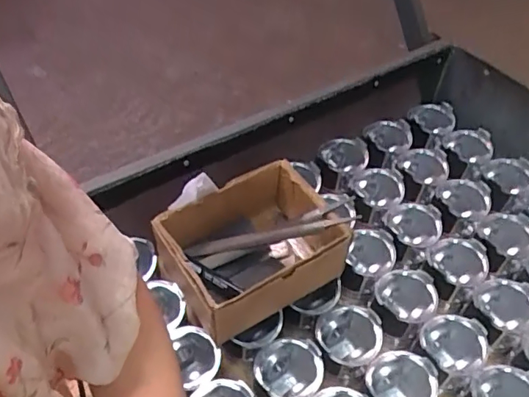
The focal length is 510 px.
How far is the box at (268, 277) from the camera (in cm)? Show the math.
Edge pixels: (189, 316), (349, 225)
Physical size ≈ 23.5 cm
Apparent size = √((349 - 189)² + (316 - 225)²) = 184 px
Distance = focal length · physical size / apparent size = 510 · 23.5 / 184 = 65.1 cm
